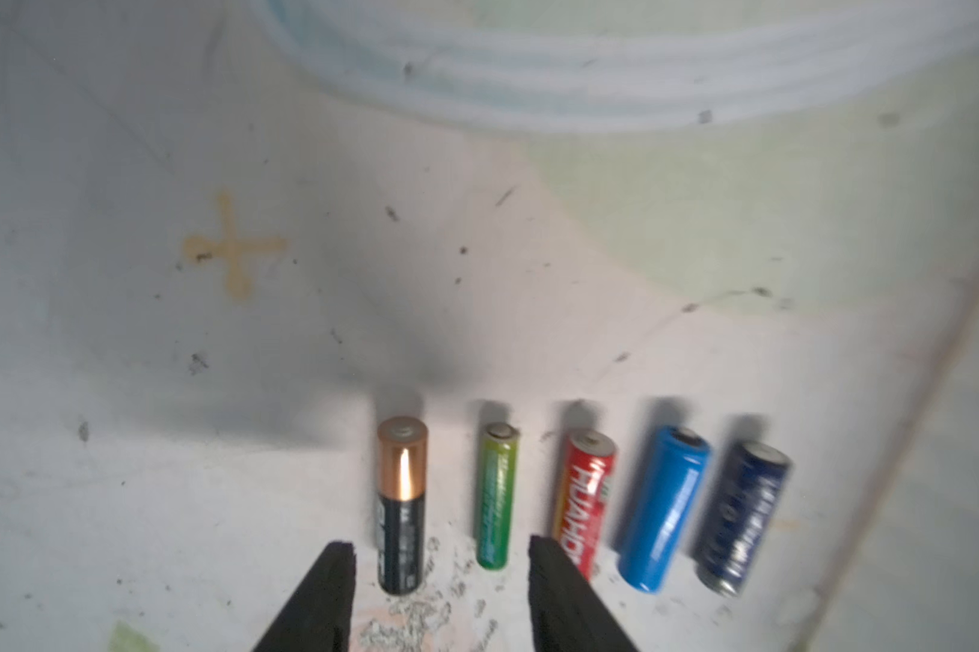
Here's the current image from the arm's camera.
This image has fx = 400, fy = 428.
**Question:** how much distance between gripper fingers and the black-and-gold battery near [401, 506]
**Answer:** Around 0.7 inches, I'd say.

